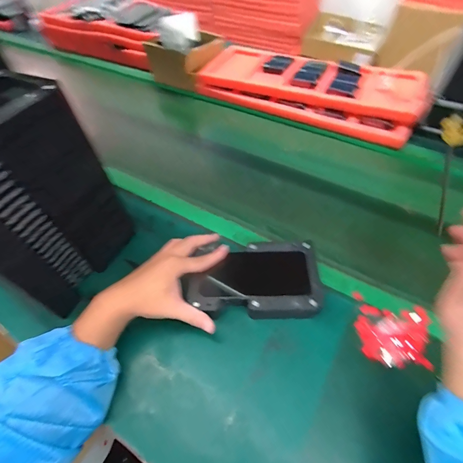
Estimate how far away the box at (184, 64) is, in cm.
88.6
